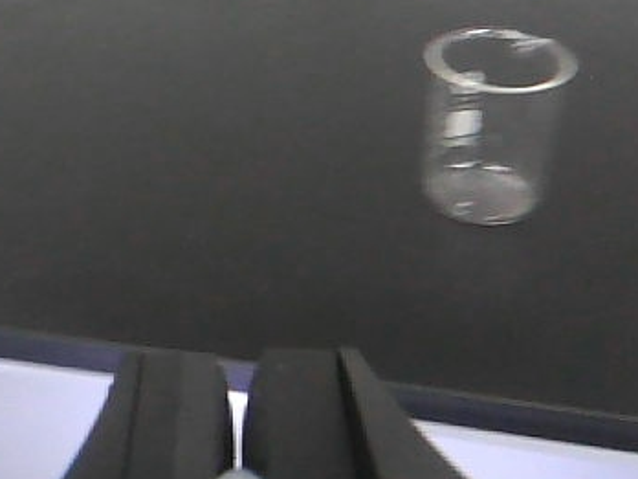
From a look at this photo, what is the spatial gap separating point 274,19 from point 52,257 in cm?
34.8

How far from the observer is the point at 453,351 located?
0.461m

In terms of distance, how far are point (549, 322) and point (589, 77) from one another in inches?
11.23

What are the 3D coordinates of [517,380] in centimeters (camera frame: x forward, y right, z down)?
(44.7, 9.4, 6.6)

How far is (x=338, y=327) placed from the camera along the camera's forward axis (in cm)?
47.2

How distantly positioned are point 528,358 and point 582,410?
0.036 metres

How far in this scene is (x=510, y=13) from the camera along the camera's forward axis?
0.784 metres

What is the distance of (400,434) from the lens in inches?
3.92

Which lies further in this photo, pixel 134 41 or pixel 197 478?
pixel 134 41

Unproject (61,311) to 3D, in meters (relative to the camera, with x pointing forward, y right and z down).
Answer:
(0.476, -0.137, 0.038)

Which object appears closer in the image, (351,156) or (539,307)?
(539,307)

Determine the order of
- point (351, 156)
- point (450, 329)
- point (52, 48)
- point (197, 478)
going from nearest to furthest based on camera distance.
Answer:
1. point (197, 478)
2. point (450, 329)
3. point (351, 156)
4. point (52, 48)

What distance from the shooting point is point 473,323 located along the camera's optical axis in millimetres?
477

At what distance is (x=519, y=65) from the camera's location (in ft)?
1.751

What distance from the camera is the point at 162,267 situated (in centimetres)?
50.7

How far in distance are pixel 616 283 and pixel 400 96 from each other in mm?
227

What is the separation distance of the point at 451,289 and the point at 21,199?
0.268 m

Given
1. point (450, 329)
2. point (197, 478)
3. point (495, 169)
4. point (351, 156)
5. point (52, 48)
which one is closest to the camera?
point (197, 478)

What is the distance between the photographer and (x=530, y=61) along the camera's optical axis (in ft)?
1.738

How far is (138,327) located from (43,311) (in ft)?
0.179

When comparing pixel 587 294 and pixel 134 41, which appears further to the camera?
pixel 134 41

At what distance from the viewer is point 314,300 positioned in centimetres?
48.9

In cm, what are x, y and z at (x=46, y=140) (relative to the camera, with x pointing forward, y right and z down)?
(61.0, -18.8, -6.8)
